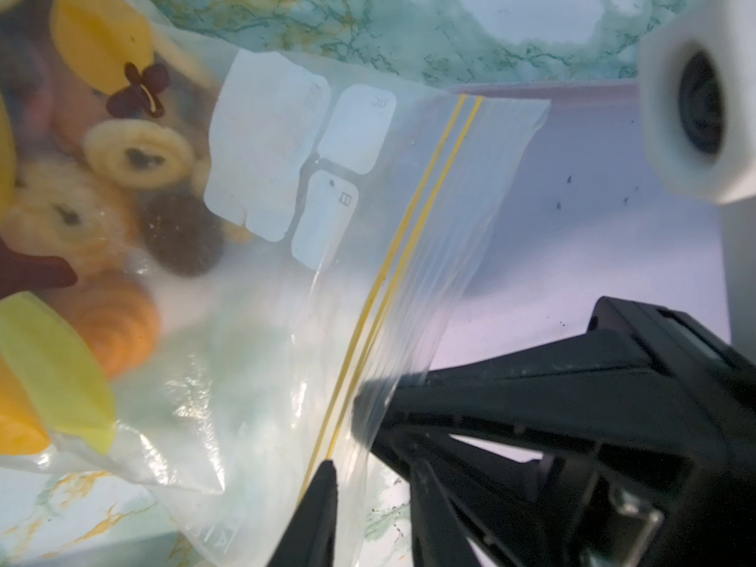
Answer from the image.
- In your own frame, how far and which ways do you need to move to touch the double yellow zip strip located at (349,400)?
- Shift 0.6 centimetres left, 1.0 centimetres up and 1.8 centimetres forward.
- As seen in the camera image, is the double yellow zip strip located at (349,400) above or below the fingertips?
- The double yellow zip strip located at (349,400) appears above the fingertips in the camera image.
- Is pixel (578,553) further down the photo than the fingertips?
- Yes.
